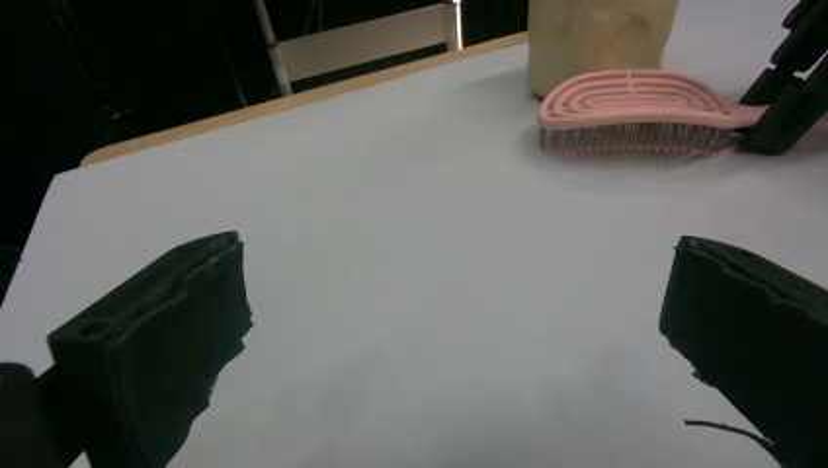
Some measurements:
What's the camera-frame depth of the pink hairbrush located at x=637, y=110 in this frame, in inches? About 10.0 in from the camera.
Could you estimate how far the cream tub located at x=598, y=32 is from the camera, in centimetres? Around 28.2 cm.
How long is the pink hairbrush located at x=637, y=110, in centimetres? Approximately 13.3 cm.
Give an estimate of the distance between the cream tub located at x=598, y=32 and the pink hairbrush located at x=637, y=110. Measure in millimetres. It comes to 67 mm.
